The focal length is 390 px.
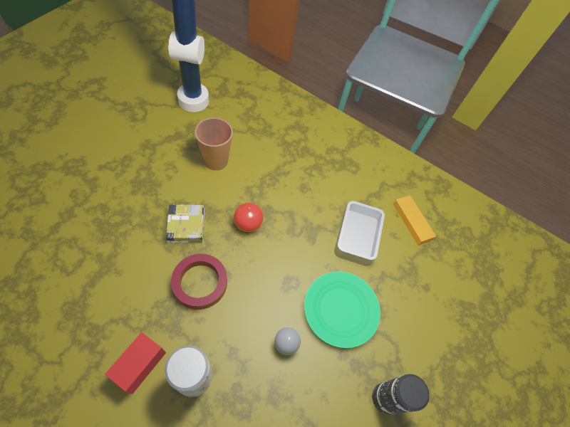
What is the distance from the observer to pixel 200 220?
32.60 inches

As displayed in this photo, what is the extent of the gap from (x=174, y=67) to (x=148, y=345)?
75.9cm

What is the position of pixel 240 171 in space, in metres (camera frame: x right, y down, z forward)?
(-0.107, -0.100, 0.934)

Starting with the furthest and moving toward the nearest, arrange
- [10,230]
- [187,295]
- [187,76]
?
1. [187,76]
2. [10,230]
3. [187,295]

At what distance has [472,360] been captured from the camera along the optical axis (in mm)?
772

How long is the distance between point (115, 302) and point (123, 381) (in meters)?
0.163

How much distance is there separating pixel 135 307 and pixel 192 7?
61.7 centimetres

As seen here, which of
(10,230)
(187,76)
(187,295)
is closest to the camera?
(187,295)

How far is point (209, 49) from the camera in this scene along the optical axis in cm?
113.3

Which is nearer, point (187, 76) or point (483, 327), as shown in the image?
point (483, 327)

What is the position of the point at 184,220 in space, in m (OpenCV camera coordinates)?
(-0.212, 0.014, 0.825)

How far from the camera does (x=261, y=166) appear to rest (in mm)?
949

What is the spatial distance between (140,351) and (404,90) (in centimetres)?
140.8

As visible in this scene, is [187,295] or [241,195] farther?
[241,195]

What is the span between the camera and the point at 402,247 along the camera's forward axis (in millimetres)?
881

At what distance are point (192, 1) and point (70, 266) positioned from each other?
23.22 inches

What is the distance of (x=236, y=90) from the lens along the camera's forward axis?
41.88 inches

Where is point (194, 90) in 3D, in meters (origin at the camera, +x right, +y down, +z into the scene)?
(-0.223, -0.306, 0.965)

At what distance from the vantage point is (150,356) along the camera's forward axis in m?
0.665

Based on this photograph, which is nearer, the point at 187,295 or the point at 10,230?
the point at 187,295

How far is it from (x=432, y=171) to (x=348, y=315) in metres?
0.454

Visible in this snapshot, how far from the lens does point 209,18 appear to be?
241.6cm

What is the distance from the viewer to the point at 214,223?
0.859 meters
